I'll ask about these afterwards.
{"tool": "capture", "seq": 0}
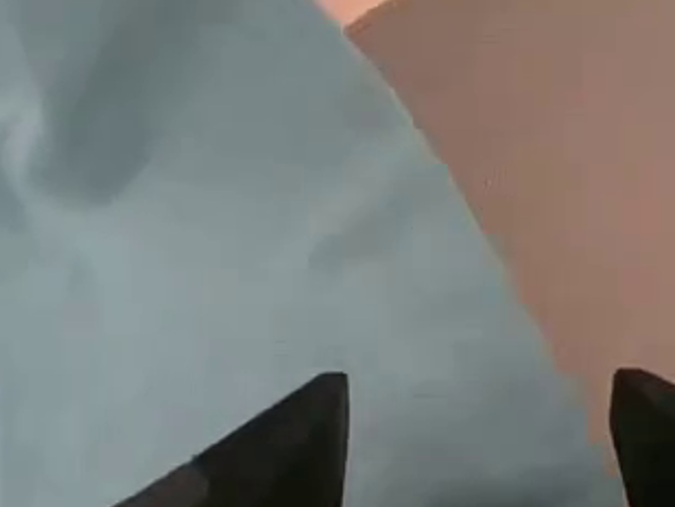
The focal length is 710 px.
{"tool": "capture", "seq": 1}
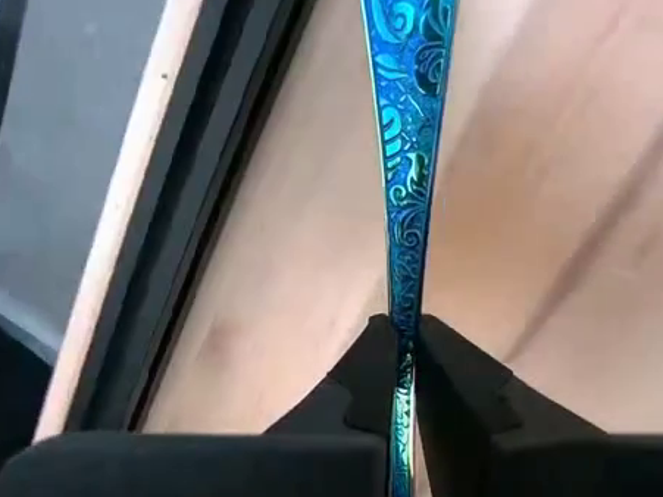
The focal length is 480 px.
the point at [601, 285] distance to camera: 12.6 cm
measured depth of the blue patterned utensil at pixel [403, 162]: 8.4 cm
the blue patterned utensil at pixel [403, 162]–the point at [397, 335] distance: 3.3 cm
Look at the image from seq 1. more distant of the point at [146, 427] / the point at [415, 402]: the point at [146, 427]
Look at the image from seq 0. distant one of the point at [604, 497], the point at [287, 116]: the point at [287, 116]
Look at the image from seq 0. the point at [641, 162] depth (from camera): 16.3 cm
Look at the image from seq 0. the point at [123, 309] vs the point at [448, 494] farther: the point at [123, 309]
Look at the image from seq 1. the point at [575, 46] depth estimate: 11.5 cm
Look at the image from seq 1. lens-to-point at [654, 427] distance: 13.1 cm
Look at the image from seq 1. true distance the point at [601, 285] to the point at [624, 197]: 2.5 cm
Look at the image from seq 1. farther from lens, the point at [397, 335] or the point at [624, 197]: the point at [624, 197]
